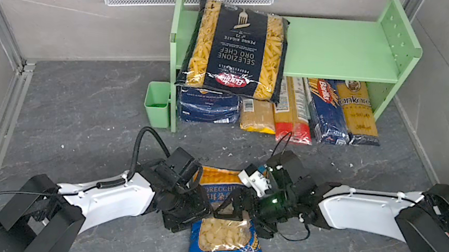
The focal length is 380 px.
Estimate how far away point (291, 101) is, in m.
0.927
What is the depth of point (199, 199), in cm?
79.2
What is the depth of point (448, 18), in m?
0.983
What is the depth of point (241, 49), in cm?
79.5
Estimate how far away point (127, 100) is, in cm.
113.2
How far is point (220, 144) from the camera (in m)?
1.030
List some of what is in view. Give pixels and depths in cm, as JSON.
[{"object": "small green cup", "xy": [157, 98], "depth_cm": 108.9}]
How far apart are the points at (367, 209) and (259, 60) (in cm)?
34.9
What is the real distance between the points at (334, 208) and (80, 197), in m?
0.415
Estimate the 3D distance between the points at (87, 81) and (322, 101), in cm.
68.7
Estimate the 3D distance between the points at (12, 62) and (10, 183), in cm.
43.9
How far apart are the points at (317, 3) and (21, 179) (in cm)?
94.8
